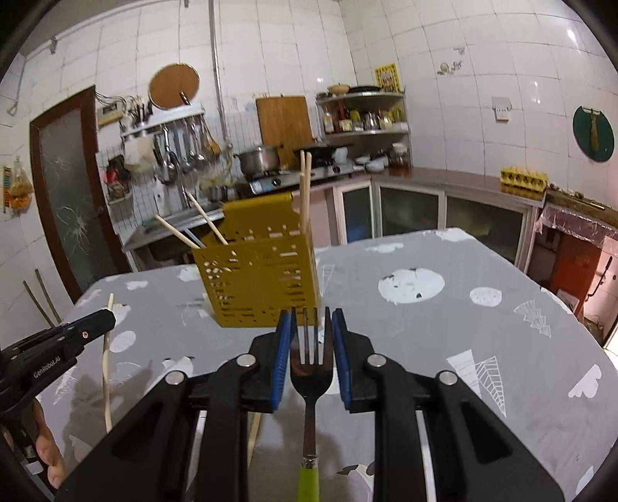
- Can you tell how far pixel 376,142 is from the camera?
- 1.90 m
- depth of pixel 272,67
- 1.45 m
- Report the depth value at pixel 163,285.
- 0.46 m
- Of the two, pixel 131,227 and pixel 381,410, which one is farther back?
- pixel 131,227
- Please report the distance between the lens and pixel 255,85.
- 1.44 m
- At what distance from the camera does pixel 241,58 appear?
- 1.30 m
- What is the Euclidean distance between pixel 241,58 and pixel 381,410?
- 2.04 m
